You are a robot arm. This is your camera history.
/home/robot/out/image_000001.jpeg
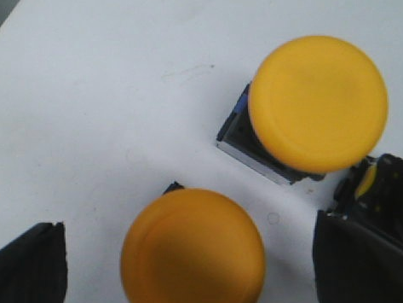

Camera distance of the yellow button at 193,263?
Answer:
Around 11 cm
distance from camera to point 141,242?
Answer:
Around 11 cm
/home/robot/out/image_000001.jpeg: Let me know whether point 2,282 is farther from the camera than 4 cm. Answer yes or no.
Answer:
Yes
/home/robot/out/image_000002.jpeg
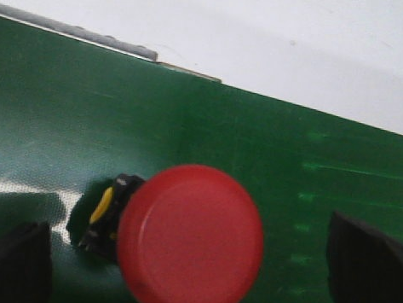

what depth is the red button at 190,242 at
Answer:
Around 11 cm
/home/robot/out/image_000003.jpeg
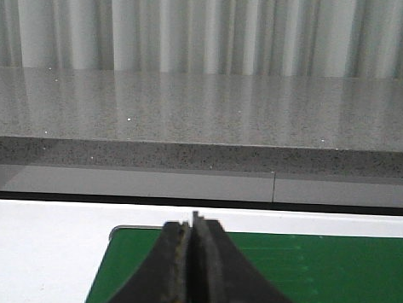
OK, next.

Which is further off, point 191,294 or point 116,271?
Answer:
Point 116,271
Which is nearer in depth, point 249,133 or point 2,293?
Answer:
Point 2,293
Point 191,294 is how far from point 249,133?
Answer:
Around 52 cm
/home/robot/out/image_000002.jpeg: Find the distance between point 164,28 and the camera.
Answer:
Around 26 cm
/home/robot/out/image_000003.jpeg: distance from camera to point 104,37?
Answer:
Around 113 cm
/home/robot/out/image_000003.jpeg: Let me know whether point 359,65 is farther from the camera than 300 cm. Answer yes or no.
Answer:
No
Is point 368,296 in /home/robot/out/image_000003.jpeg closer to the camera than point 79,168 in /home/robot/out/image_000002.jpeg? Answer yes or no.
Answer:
No
